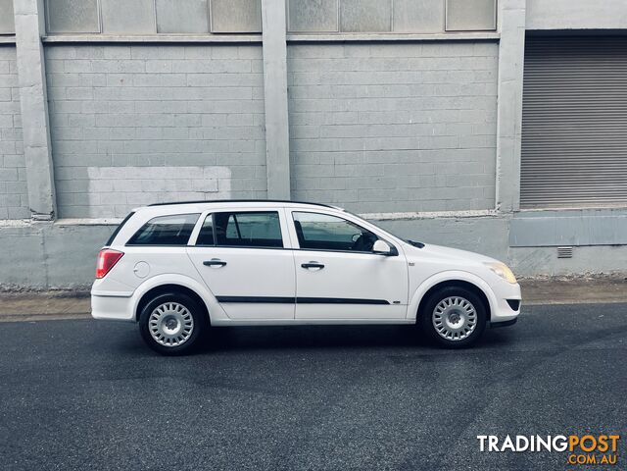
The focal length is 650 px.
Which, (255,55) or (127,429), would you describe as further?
(255,55)

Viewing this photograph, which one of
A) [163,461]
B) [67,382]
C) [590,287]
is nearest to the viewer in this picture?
[163,461]

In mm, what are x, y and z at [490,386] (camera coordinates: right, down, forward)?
(1596, 1357, 5820)

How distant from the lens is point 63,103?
10.8 metres

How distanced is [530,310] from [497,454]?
5022mm

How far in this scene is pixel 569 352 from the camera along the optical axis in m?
6.86

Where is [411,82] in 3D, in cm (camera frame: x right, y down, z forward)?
(169, -261, 1105)

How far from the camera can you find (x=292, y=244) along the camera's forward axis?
276 inches

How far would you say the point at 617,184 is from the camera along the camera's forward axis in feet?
38.7

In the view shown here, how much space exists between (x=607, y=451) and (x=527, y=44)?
8.70m

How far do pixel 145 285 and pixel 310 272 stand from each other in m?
1.76

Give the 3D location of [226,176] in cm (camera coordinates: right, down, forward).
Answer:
(-149, -102, 1106)

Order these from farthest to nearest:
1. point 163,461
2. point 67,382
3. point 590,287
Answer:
point 590,287 → point 67,382 → point 163,461

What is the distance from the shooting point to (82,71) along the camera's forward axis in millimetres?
10766

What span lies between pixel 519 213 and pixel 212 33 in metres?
6.09

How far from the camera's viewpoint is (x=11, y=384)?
6.14 metres

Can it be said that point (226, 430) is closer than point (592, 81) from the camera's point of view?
Yes

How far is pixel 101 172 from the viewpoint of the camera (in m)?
11.0

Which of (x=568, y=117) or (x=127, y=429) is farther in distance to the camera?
(x=568, y=117)

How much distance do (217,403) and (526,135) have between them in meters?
8.30

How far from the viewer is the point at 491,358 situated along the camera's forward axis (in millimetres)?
6688

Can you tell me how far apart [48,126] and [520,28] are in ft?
26.4

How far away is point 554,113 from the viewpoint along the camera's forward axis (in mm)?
11594
